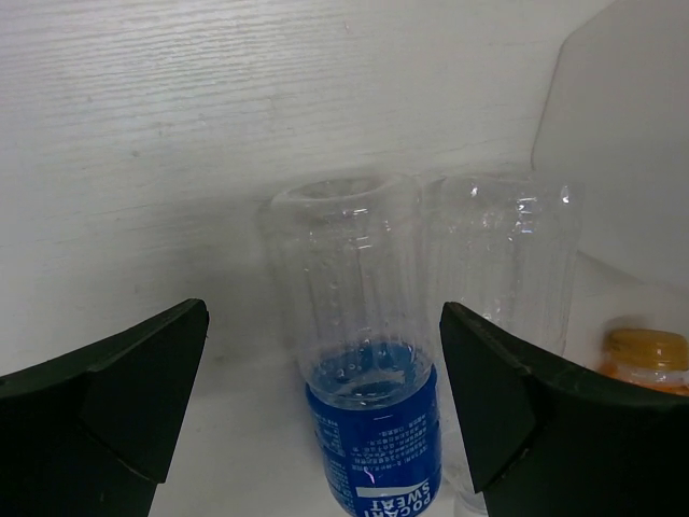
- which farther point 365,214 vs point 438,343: point 438,343
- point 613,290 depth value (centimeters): 27.4
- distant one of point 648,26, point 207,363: point 207,363
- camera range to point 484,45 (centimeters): 20.8
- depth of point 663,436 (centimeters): 4.8
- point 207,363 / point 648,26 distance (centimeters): 24.9
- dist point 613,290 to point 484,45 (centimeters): 17.8
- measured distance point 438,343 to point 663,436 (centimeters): 20.7
